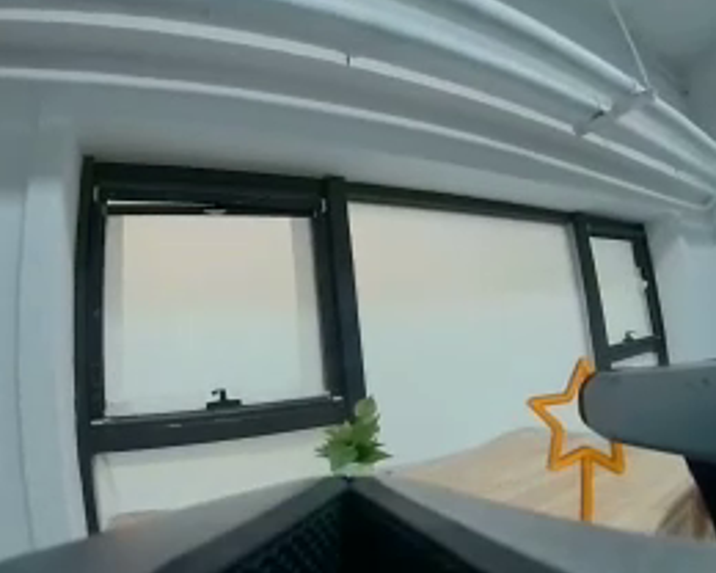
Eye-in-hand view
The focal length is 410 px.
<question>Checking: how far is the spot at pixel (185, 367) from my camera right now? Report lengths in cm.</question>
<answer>126.1 centimeters</answer>
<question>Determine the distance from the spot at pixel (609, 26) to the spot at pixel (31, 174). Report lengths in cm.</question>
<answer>346.0 centimeters</answer>
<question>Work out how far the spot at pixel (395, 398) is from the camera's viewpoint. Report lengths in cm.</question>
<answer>154.7 centimeters</answer>
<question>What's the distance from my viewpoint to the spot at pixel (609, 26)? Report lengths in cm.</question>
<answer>243.1 centimeters</answer>
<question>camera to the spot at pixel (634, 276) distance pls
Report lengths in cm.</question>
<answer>258.1 centimeters</answer>
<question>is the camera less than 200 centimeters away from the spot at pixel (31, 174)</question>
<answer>yes</answer>
